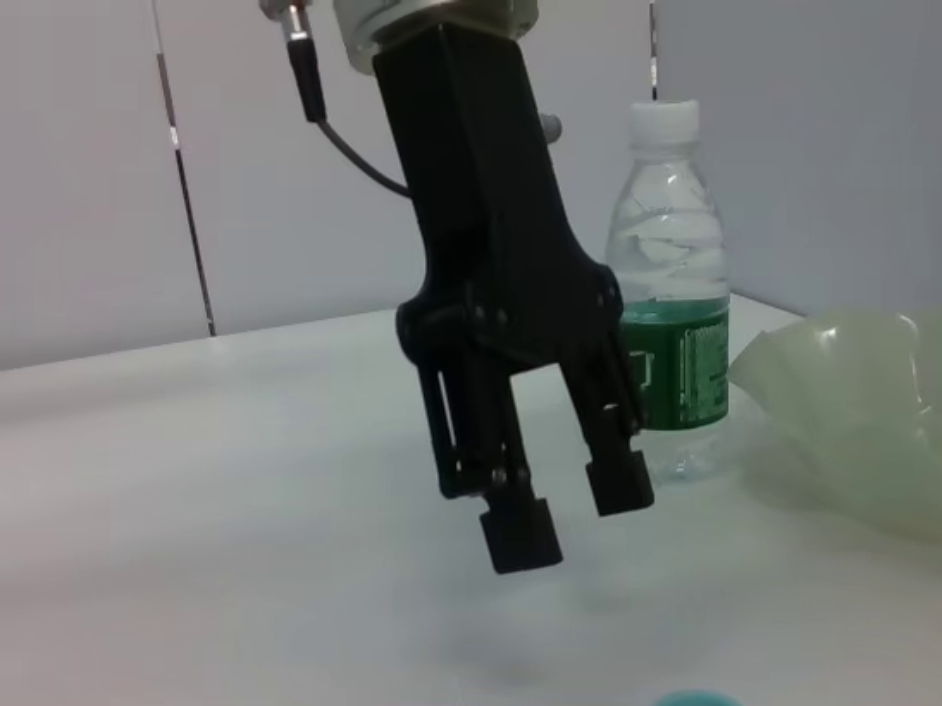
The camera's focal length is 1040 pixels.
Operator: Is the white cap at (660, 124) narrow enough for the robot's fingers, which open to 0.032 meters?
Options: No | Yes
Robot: Yes
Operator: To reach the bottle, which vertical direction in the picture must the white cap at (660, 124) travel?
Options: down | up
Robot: down
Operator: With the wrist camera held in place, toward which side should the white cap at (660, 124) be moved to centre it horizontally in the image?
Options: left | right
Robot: left
